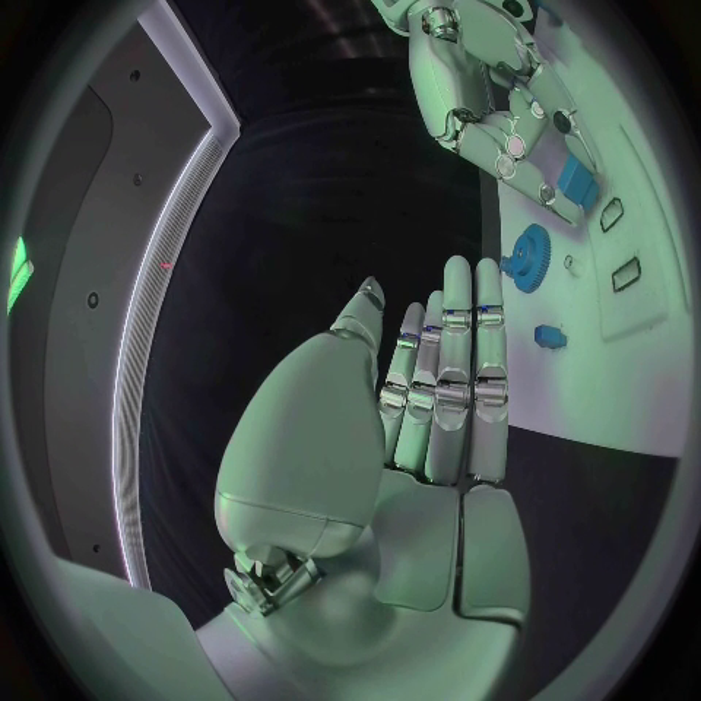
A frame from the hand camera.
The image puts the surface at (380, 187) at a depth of 0.669 metres.
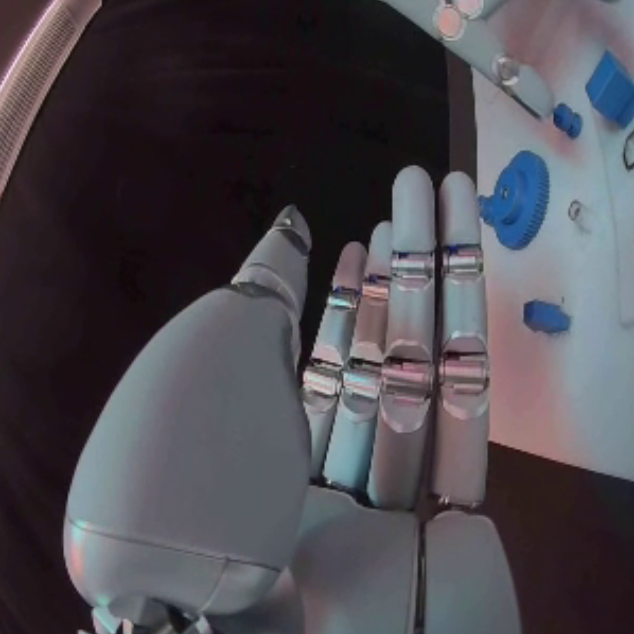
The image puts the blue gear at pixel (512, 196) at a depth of 0.196 metres.
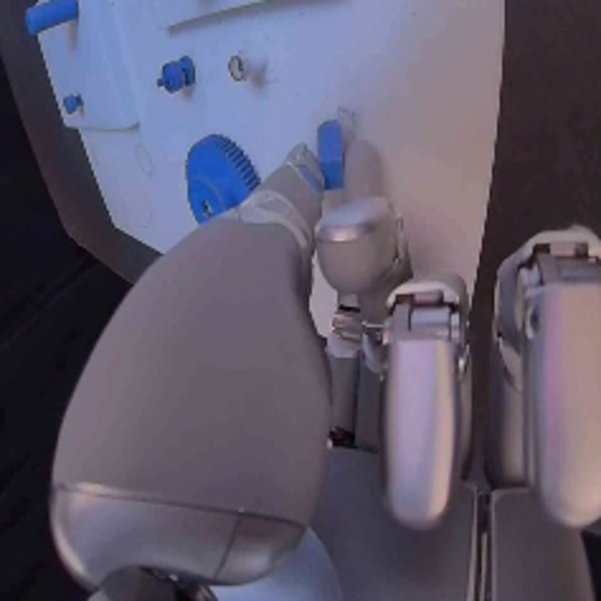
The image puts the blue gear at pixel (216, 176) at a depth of 0.195 metres.
